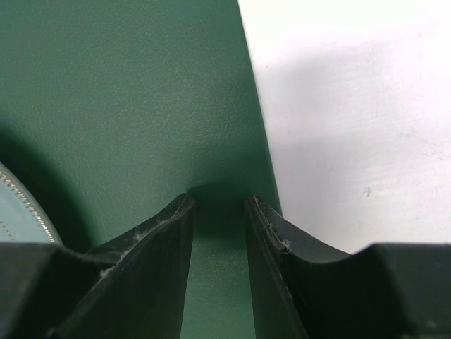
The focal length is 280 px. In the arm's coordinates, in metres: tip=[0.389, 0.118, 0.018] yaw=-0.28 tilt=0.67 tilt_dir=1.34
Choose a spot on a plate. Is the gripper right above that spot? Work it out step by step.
Plate: at (24, 222)
Where the gripper would land: (219, 199)
Offset right in the picture ≈ -0.109 m
Offset up in the picture ≈ -0.014 m
Picture right, in the arm's axes = (cos(yaw), sin(yaw)) = (cos(-0.28), sin(-0.28)) = (0.961, -0.276)
Picture up, in the arm's axes = (-sin(yaw), cos(yaw)) = (0.276, 0.961)
Move = offset right × picture right + offset up × picture up = -0.109 × (0.961, -0.276) + (-0.014) × (0.276, 0.961) = (-0.109, 0.017) m
New position = tip + move = (0.389, 0.118) + (-0.109, 0.017) = (0.280, 0.135) m
Distance to move = √((-0.109)² + 0.017²) = 0.110 m
Lined up (within 0.02 m)? 0.110 ≥ 0.02, so no
